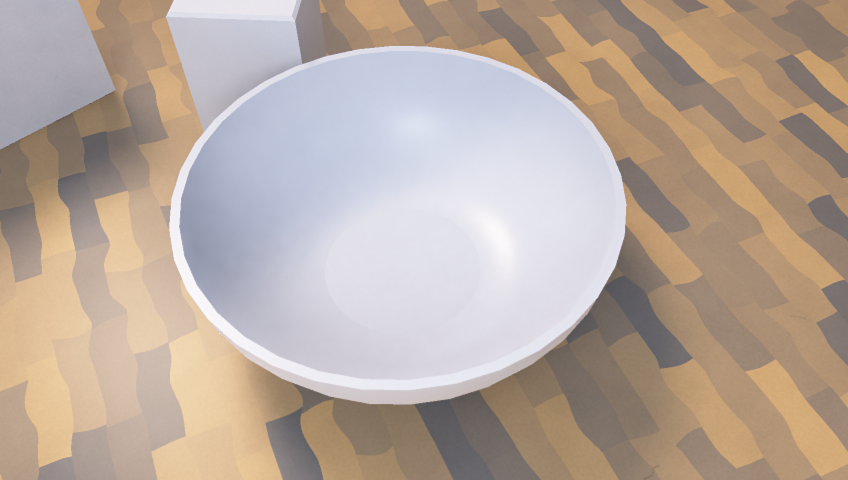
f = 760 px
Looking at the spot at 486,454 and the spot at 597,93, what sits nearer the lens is the spot at 486,454.
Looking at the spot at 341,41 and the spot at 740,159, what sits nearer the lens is the spot at 740,159.
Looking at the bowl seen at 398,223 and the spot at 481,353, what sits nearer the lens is the spot at 481,353.
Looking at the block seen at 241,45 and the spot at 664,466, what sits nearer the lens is the spot at 664,466.
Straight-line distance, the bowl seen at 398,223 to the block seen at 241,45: 9.0 centimeters.
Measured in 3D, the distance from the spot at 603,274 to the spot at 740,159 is 13.0 centimeters.
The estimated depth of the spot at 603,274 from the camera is 22.3 centimeters.
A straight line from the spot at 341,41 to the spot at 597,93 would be 12.4 centimeters long.
